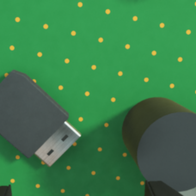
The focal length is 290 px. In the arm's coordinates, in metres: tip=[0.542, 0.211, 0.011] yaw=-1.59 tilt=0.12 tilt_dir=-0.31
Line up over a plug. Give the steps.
Plug: pixel (29, 118)
Where the gripper would land: (73, 142)
Error right in the picture: about -0.022 m
Error up in the picture: about 0.018 m
Picture right, in the arm's axes = (cos(yaw), sin(yaw)) = (cos(-1.59), sin(-1.59)) = (-0.019, -1.000)
Picture up, in the arm's axes = (-sin(yaw), cos(yaw)) = (1.000, -0.019)
Move = error right * picture right + error up * picture up = -0.022 * (-0.019, -1.000) + 0.018 * (1.000, -0.019) = (0.018, 0.022) m
Goal = tip + move = (0.542, 0.211) + (0.018, 0.022) = (0.560, 0.233) m
Length of the move = sqrt(0.018^2 + 0.022^2) = 0.028 m
Lined up before the move (within 0.02 m)? 0.028 >= 0.02, so no
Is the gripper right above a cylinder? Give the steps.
Cylinder: pixel (171, 143)
Where the gripper would land: (73, 142)
Error right in the picture: about 0.042 m
Error up in the picture: about 0.011 m
Picture right, in the arm's axes = (cos(yaw), sin(yaw)) = (cos(-1.59), sin(-1.59)) = (-0.019, -1.000)
Picture up, in the arm's axes = (-sin(yaw), cos(yaw)) = (1.000, -0.019)
Move = error right * picture right + error up * picture up = 0.042 * (-0.019, -1.000) + 0.011 * (1.000, -0.019) = (0.010, -0.042) m
Goal = tip + move = (0.542, 0.211) + (0.010, -0.042) = (0.552, 0.169) m
Length of the move = sqrt(0.010^2 + (-0.042)^2) = 0.043 m
Lined up (within 0.02 m)? 0.043 >= 0.02, so no
